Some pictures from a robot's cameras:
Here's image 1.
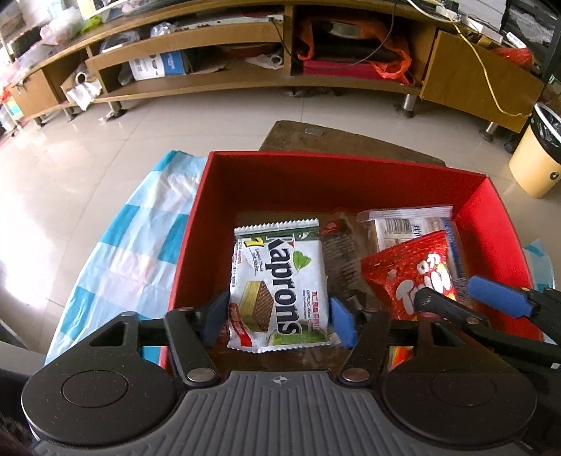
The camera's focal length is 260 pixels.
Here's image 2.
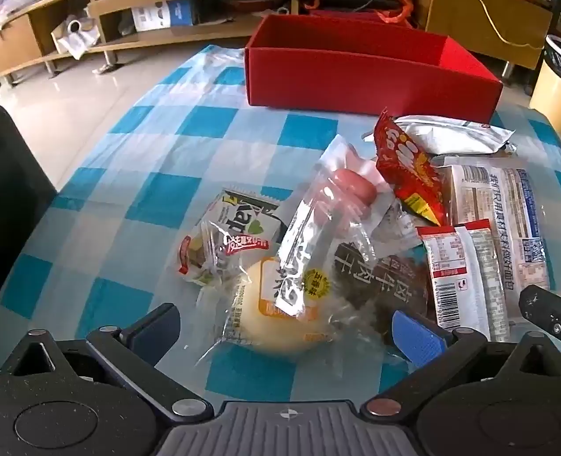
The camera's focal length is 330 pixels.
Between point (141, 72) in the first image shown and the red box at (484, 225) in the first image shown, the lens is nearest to the red box at (484, 225) in the first image shown.
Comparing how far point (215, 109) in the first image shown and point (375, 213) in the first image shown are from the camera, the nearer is point (375, 213) in the first image shown.
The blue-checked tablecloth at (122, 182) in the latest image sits 24.3 cm from the camera.
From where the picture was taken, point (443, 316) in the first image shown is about 11.2 cm away.
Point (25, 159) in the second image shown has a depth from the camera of 22.2 cm.
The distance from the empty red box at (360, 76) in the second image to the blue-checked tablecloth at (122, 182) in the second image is 22.1 cm.
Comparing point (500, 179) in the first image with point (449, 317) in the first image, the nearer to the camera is point (449, 317) in the first image.
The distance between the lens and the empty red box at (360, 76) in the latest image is 26.5 cm.
